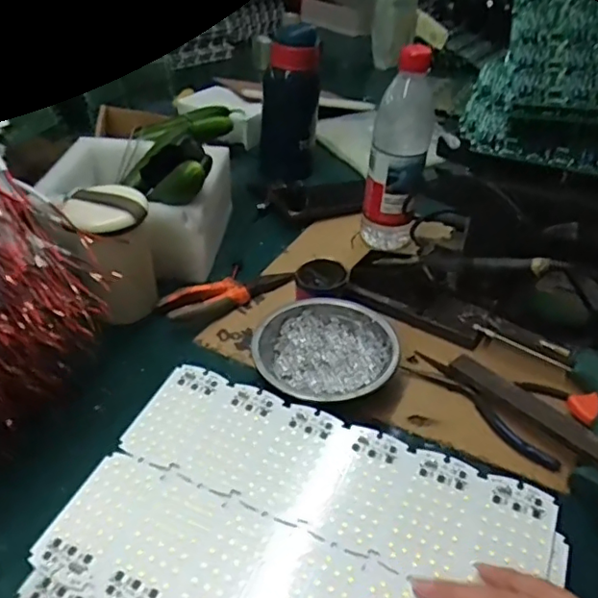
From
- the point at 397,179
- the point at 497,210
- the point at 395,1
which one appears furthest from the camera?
the point at 395,1

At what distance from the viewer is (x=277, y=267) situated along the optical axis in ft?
2.155

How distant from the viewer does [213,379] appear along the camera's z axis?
0.468m

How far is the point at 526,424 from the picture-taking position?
473 millimetres

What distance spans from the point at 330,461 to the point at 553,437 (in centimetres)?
18.6

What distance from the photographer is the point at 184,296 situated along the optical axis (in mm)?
599

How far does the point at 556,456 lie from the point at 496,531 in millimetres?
117

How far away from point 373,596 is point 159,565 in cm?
13.3

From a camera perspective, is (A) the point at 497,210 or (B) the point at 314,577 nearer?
(B) the point at 314,577

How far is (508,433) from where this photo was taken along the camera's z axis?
48.3 cm

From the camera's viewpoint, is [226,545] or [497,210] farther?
[497,210]

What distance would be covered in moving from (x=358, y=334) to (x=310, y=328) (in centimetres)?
4.6

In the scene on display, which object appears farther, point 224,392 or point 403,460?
point 224,392

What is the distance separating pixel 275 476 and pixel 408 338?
0.221 m

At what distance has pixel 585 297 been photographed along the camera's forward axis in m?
0.519

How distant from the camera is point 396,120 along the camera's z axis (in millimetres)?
606

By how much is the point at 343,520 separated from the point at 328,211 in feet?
1.784

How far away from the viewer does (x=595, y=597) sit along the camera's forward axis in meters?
0.423

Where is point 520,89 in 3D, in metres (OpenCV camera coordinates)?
(0.193, -0.182, 0.504)

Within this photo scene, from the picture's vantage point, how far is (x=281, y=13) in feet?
4.881

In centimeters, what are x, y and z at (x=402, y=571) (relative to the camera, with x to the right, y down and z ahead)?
(6.4, 16.8, 35.5)

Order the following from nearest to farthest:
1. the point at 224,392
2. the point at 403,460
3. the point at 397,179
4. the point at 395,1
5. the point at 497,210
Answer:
the point at 403,460
the point at 224,392
the point at 497,210
the point at 397,179
the point at 395,1

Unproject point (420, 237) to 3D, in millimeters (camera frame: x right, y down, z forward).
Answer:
(135, -68, 640)
